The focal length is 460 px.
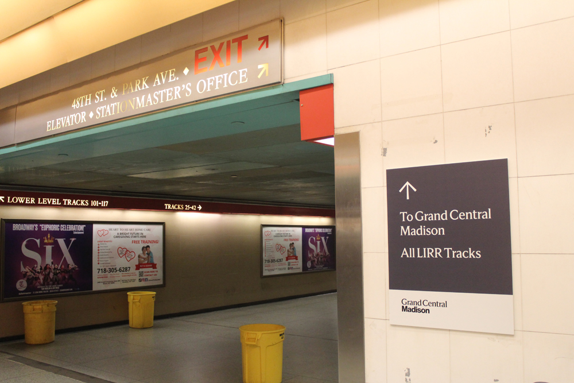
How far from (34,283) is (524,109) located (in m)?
10.3

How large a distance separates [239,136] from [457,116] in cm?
313

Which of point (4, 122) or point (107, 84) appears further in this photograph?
point (4, 122)

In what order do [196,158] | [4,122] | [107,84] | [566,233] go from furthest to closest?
[196,158], [4,122], [107,84], [566,233]

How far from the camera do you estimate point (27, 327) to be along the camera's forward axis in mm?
8984

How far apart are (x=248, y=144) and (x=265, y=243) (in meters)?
9.65

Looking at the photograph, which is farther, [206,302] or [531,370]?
[206,302]

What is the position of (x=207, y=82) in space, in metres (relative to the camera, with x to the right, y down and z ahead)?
(-0.62, -0.84, 3.58)

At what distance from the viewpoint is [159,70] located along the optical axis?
3.92 metres

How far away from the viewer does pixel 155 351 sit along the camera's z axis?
8297 mm

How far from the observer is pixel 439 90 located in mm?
2664

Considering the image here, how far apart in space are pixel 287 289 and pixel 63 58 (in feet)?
41.5

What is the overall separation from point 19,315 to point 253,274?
22.9 feet

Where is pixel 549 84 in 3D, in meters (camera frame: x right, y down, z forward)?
(1.35, -0.55, 2.38)

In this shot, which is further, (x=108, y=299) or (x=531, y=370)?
(x=108, y=299)

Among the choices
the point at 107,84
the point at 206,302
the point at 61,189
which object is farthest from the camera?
the point at 206,302

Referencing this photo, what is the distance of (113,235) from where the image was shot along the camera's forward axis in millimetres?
11305

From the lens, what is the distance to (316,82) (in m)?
3.09

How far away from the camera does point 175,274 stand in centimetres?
1259

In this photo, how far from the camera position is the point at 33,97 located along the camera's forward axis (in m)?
5.19

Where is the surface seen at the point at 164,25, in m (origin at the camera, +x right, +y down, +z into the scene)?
(-0.98, -1.33, 3.69)

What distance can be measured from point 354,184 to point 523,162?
3.16ft

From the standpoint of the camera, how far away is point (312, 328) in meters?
10.4
